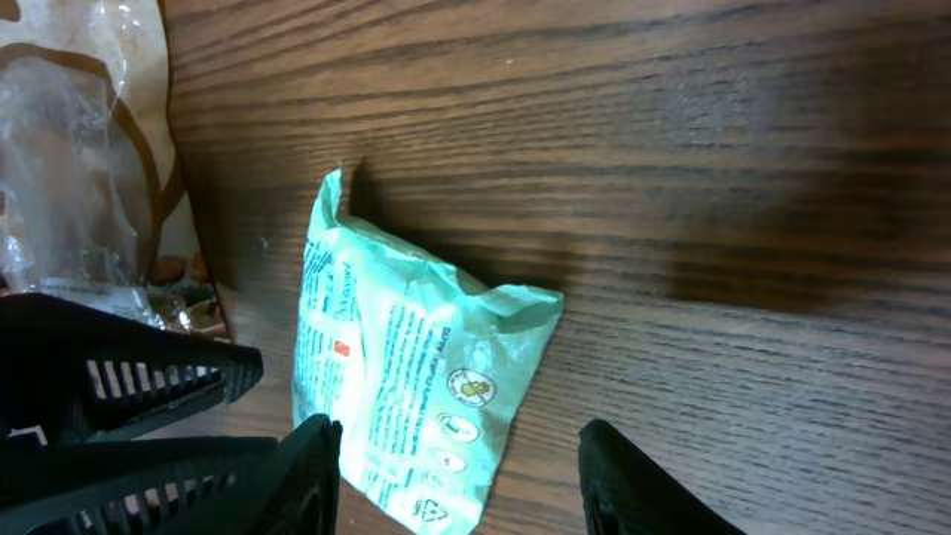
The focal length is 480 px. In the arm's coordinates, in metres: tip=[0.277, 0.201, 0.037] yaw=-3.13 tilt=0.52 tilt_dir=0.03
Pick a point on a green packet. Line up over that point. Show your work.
Green packet: at (421, 341)
Spot straight below the gripper: (533, 361)
Error right in the image ≈ -0.027 m
Error up in the image ≈ 0.002 m
Image right, in the arm's axes = (cos(yaw), sin(yaw)) = (cos(-3.13), sin(-3.13)) = (-1.000, -0.012)
Image up, in the arm's axes = (-sin(yaw), cos(yaw)) = (0.012, -1.000)
Move = error right × image right + error up × image up = -0.027 × (-1.000, -0.012) + 0.002 × (0.012, -1.000) = (0.027, -0.002) m
Target = tip + move = (0.277, 0.201) + (0.027, -0.002) = (0.304, 0.199) m
Length of the move = √(0.027² + (-0.002)²) = 0.027 m
Lined up already (within 0.02 m)? 0.027 ≥ 0.02, so no
